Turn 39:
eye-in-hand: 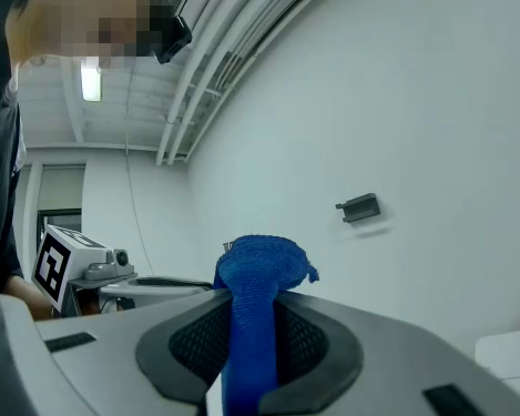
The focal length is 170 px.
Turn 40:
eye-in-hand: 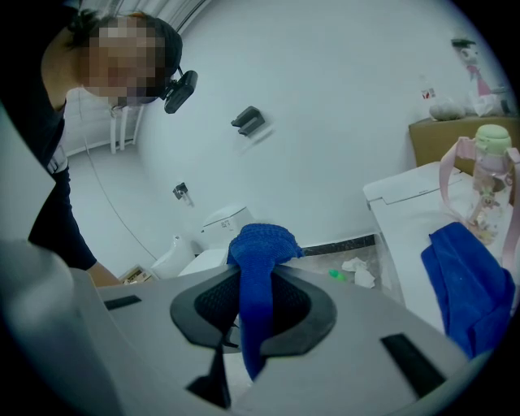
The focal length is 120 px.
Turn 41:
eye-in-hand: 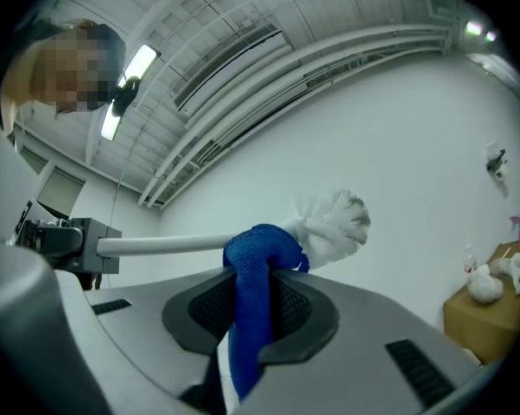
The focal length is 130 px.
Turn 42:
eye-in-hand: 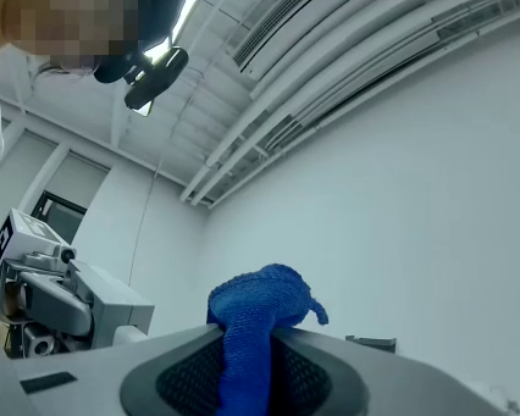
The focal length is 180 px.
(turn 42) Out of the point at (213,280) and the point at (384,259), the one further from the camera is the point at (213,280).
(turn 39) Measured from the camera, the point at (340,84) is seventy-three centimetres away.
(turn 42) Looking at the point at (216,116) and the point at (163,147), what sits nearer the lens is the point at (216,116).
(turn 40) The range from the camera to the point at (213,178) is one hundred four centimetres.
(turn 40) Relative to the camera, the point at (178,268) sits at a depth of one hundred thirty-nine centimetres.
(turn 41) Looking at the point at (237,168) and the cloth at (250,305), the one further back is the point at (237,168).
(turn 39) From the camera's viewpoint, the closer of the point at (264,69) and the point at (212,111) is the point at (264,69).
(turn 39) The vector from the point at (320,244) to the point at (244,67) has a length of one hundred fifty-four centimetres.
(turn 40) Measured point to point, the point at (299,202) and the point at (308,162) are twenty-six centimetres apart.
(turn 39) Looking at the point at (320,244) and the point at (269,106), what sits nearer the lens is the point at (320,244).
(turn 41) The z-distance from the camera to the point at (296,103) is one hundred seven centimetres.
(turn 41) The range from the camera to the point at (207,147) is one hundred fifty-five centimetres.
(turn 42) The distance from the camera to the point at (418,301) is forty-nine centimetres.
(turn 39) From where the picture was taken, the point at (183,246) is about two hundred seventeen centimetres away.
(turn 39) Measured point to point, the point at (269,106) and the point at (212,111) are eighty-four centimetres apart.
